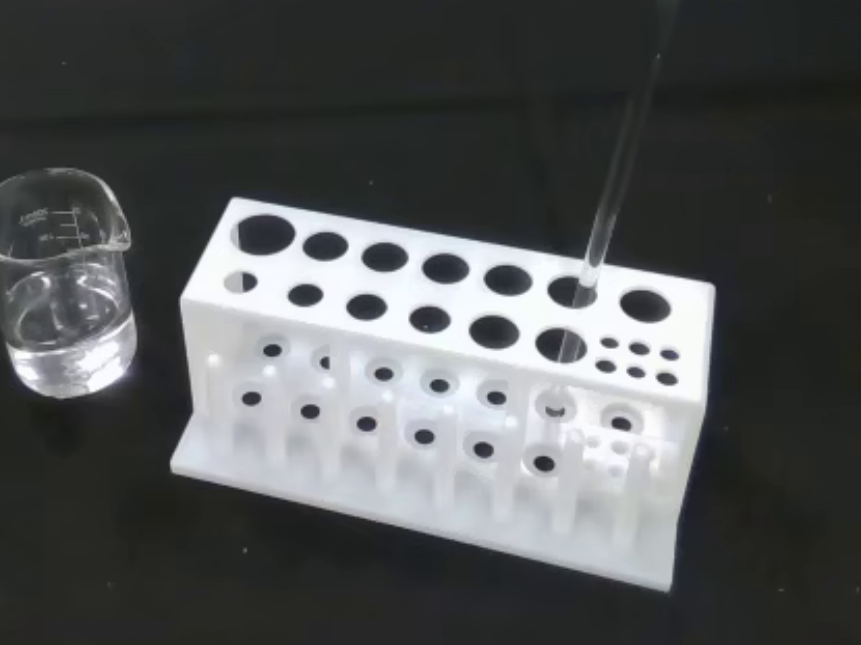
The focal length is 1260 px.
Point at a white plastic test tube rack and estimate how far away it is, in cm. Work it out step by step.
Location: (399, 376)
Opposite edges: (184, 339), (695, 438)
Apparent span = √((695 − 184)² + (438 − 339)²) = 521 px
True span ≈ 22.8 cm
Depth = focal length × true span ÷ apparent span = 1260 × 22.8 ÷ 521 = 55.1 cm
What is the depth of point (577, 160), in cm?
76.7
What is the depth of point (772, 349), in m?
0.652
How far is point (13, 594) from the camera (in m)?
0.555
